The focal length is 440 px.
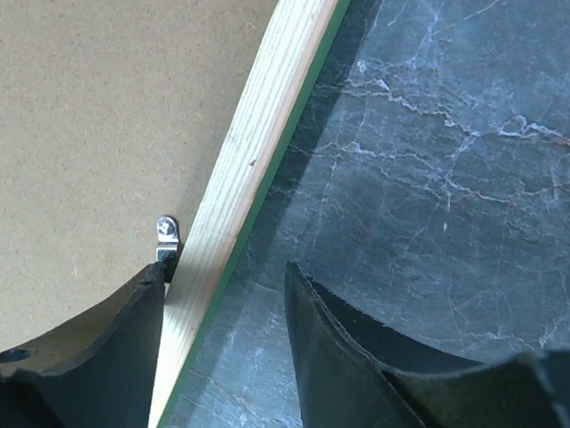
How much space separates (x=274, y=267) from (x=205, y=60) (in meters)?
0.073

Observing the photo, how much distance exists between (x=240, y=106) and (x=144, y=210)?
0.053 metres

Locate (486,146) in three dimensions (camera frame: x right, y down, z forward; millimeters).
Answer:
(56, -19, 133)

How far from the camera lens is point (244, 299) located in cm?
16.1

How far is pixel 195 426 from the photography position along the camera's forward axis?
179 millimetres

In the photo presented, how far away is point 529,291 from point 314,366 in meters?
0.079

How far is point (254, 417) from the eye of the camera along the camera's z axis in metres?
0.172

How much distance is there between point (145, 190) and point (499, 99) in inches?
4.40

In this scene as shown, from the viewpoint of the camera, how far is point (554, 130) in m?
0.129

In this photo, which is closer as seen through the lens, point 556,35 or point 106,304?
point 106,304

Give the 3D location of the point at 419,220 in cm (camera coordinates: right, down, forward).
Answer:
(4.1, 0.2, 14.1)

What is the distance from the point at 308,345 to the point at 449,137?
74mm

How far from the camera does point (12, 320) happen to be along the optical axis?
0.177 meters

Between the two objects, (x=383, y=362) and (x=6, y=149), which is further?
(x=6, y=149)

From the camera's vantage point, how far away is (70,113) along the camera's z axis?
5.81 inches

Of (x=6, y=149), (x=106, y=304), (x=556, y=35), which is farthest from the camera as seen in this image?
(x=6, y=149)

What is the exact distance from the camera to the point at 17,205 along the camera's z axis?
161 mm

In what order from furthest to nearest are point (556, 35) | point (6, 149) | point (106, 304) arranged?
point (6, 149) → point (556, 35) → point (106, 304)

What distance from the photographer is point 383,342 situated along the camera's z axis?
3.28 inches

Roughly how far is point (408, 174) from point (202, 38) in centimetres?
7.5

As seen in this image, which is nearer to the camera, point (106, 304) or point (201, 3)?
point (106, 304)

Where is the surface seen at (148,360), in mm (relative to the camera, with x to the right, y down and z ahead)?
(-35, 38, 108)

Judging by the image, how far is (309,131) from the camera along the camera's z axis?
0.468ft
